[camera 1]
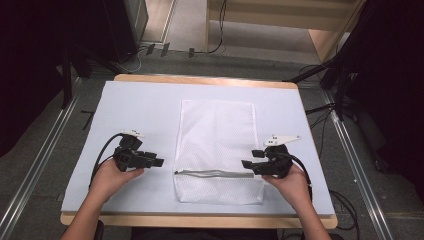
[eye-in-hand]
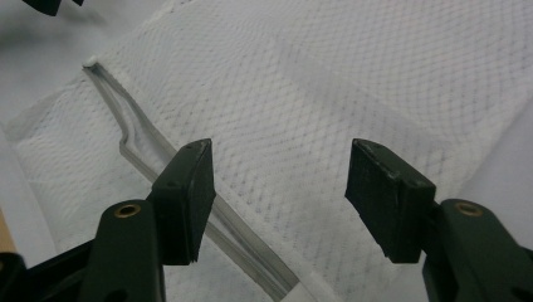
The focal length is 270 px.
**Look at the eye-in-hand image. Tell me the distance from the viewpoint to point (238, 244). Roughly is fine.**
15 centimeters

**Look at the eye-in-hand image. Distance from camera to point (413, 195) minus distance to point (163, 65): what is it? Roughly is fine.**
-16 centimeters

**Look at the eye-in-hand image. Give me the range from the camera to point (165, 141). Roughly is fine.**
19 centimeters

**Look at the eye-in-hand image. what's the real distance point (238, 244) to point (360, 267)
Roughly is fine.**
6 centimeters

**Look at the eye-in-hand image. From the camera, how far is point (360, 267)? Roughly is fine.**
13 centimeters

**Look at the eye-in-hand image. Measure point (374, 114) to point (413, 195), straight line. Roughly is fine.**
11 centimeters

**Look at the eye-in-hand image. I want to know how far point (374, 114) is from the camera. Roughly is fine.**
17 centimeters

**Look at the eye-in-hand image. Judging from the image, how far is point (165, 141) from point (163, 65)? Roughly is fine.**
8 centimeters

